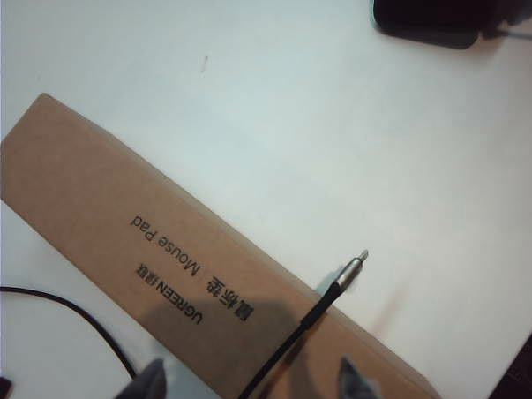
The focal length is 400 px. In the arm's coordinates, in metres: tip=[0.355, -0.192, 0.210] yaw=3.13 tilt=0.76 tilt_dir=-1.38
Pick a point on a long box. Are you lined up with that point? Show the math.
Long box: at (213, 297)
Where the gripper would land if it went straight down: (311, 340)
Offset right in the image ≈ -0.052 m
Offset up in the image ≈ 0.020 m
Image right, in the arm's axes = (cos(yaw), sin(yaw)) = (cos(3.13), sin(3.13)) = (-1.000, 0.012)
Image up, in the arm's axes = (-sin(yaw), cos(yaw)) = (-0.012, -1.000)
Move = offset right · image right + offset up · image up = -0.052 · (-1.000, 0.012) + 0.020 · (-0.012, -1.000) = (0.052, -0.021) m
Target = tip + move = (0.355, -0.192) + (0.052, -0.021) = (0.407, -0.213) m
Length of the move = √(0.052² + (-0.021)²) = 0.056 m
Lined up (within 0.02 m)? 0.056 ≥ 0.02, so no
